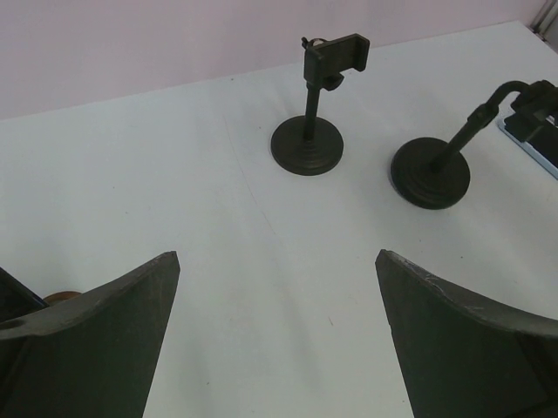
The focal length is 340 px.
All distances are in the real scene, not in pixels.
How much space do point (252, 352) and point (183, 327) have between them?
0.278 ft

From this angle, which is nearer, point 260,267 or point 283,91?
point 260,267

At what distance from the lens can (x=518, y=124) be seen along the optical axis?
0.306 m

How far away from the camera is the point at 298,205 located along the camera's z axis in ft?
1.574

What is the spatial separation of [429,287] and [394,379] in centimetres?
32.6

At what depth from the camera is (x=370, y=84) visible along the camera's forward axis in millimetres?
613

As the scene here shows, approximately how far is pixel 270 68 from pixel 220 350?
49.1 cm

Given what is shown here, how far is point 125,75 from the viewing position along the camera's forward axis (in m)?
0.552

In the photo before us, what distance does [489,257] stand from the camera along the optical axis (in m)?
0.446

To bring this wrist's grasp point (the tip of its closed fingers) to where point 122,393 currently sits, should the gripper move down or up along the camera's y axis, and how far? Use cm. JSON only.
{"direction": "down", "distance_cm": 3.6}

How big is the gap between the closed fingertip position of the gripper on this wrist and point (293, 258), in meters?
0.294

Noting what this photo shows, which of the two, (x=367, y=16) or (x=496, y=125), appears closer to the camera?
(x=496, y=125)

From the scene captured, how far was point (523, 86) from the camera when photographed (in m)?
0.324

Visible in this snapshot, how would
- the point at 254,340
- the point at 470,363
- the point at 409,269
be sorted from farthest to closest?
the point at 254,340 > the point at 409,269 > the point at 470,363

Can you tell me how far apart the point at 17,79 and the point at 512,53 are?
34.44 inches

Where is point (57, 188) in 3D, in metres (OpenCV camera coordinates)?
(-0.321, -0.033, 0.484)

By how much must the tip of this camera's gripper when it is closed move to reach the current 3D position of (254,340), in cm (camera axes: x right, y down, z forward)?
(-3.0, 12.9, 23.8)

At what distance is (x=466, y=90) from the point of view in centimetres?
61.1

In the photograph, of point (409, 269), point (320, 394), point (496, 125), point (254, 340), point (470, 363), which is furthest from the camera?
point (496, 125)

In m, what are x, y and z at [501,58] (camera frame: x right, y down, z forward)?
(0.429, -0.299, 0.659)

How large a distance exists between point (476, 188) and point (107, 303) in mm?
533

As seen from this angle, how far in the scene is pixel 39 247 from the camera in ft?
1.436

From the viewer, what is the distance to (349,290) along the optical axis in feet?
1.378

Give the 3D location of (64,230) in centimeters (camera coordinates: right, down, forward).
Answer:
(-29.0, 2.5, 45.1)

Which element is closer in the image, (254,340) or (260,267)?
(254,340)

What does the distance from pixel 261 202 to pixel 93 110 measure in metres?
0.335

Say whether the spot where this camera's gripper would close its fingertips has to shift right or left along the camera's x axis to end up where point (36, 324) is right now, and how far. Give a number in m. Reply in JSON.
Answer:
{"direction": "left", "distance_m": 0.054}
